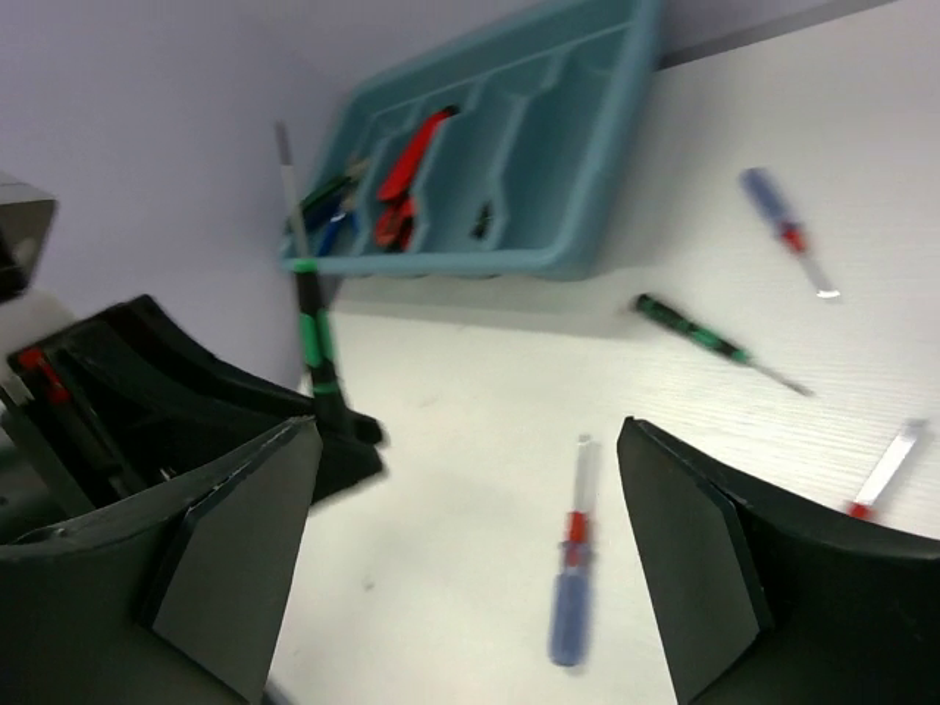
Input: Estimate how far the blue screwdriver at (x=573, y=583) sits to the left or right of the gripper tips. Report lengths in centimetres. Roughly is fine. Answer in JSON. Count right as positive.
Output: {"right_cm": 8}
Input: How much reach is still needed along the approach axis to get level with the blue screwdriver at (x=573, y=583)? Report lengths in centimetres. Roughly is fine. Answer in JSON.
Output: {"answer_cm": 6}
